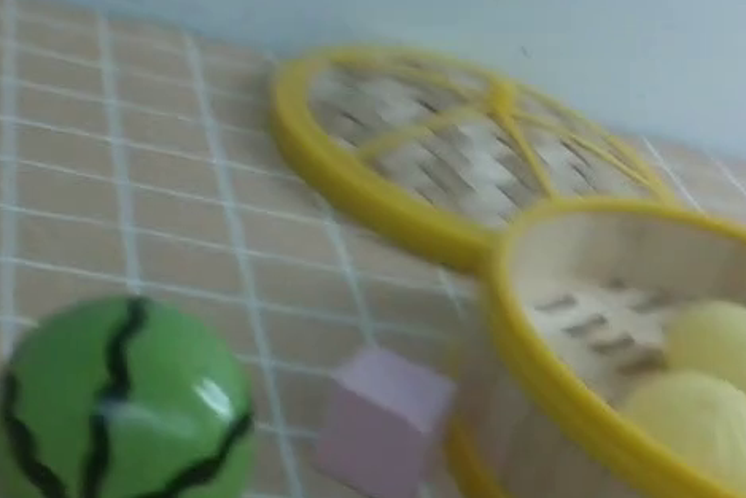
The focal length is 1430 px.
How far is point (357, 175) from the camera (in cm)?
66.6
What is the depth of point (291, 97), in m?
0.72
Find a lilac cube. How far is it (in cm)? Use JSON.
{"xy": [387, 409], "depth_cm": 47.4}
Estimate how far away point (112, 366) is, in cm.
38.7
